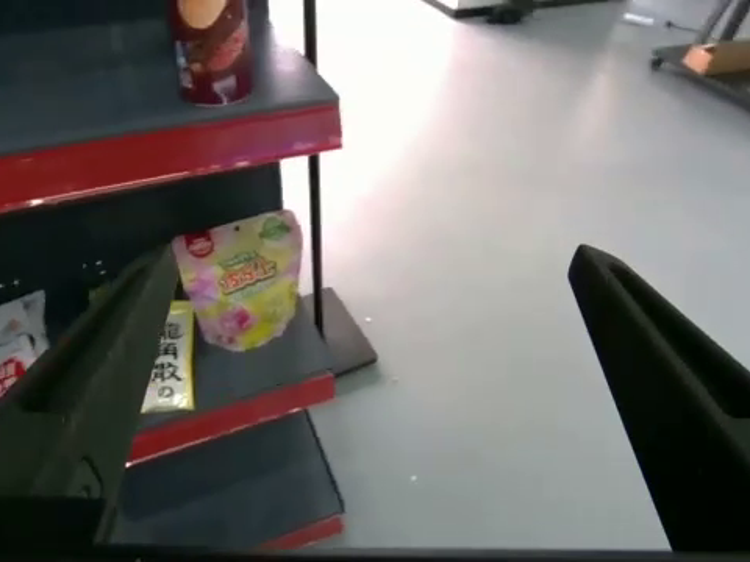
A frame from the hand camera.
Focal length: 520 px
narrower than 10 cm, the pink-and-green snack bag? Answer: no
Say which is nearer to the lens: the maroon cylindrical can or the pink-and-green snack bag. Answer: the maroon cylindrical can
